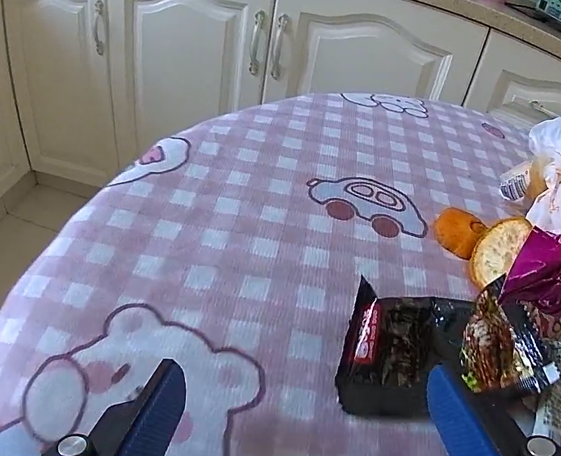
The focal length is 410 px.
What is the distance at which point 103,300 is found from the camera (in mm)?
154

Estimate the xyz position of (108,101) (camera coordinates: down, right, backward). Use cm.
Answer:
(-33.5, -44.9, -95.9)

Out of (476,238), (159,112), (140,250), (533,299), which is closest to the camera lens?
(533,299)

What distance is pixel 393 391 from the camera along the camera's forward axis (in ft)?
0.448

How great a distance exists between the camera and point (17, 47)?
90.7 centimetres

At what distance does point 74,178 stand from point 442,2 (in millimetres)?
1125

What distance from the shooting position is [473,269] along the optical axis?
189mm

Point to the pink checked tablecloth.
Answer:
(240, 252)

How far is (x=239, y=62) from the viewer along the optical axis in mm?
811

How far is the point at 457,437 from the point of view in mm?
85

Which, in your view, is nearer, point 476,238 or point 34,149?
point 476,238

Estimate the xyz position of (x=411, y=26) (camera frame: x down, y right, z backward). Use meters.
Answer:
(-0.377, 0.235, -0.661)

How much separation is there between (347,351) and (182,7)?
2.728 feet

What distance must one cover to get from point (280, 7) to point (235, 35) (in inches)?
4.53

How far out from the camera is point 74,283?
158 millimetres

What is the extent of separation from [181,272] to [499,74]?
740 mm

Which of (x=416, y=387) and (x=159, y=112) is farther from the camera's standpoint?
(x=159, y=112)

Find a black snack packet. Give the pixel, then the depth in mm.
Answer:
(388, 350), 143 mm

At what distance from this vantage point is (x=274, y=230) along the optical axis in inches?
7.77
